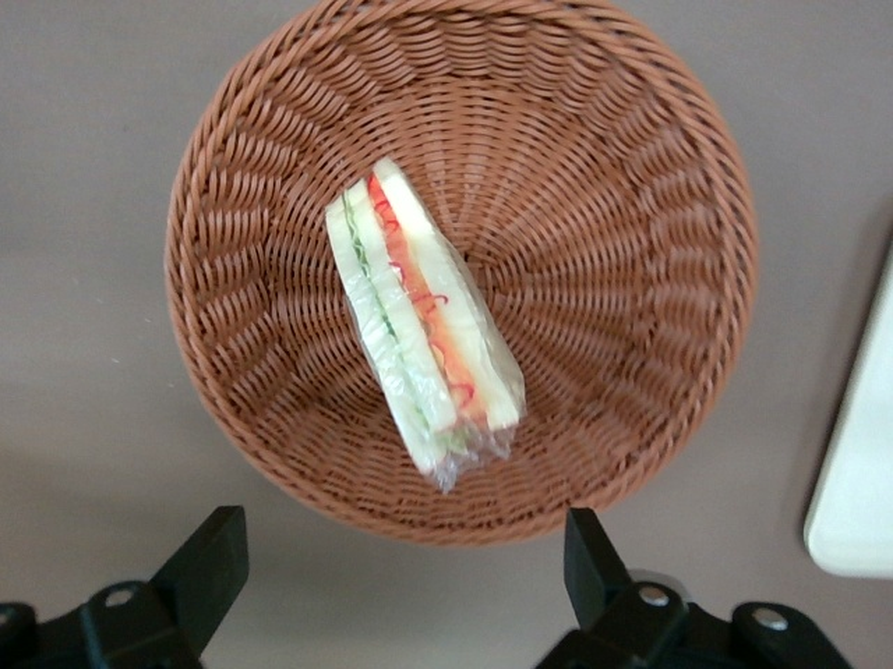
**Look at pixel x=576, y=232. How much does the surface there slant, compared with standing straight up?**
85 degrees.

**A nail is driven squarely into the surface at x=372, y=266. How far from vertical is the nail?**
47 degrees.

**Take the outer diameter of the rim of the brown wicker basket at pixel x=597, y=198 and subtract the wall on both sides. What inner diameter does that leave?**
27.5 cm.

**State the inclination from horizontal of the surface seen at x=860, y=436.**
3 degrees.

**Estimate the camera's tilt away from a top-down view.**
18 degrees.

